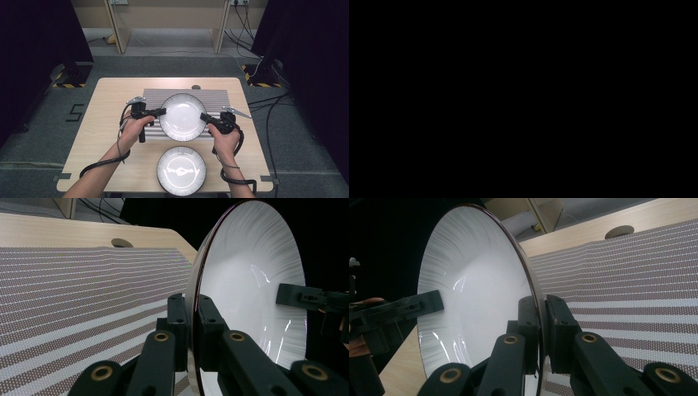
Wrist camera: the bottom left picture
Measure how much further back the plate at (247, 288) is relative to the spot at (184, 365). Answer: 10.5 centimeters
Give me the depth of the spot at (223, 285). Answer: 16.7 centimeters
Estimate the distance from the camera to the spot at (223, 351). Answer: 6.8 centimeters
